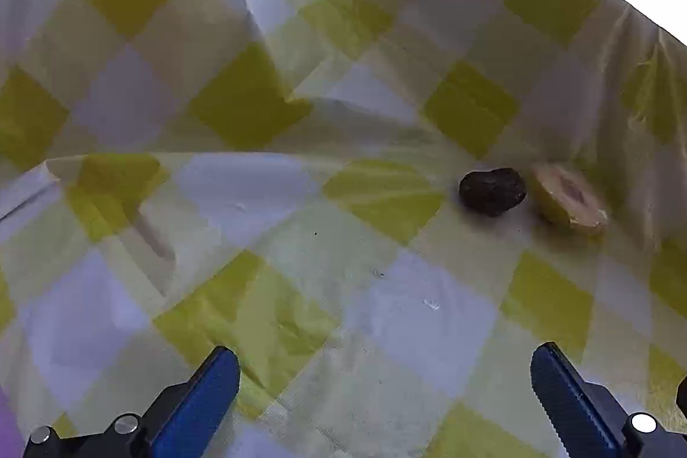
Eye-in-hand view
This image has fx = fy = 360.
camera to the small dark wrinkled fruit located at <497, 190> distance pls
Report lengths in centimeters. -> 20.4 centimeters.
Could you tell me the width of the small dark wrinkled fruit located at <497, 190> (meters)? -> 0.028 meters.
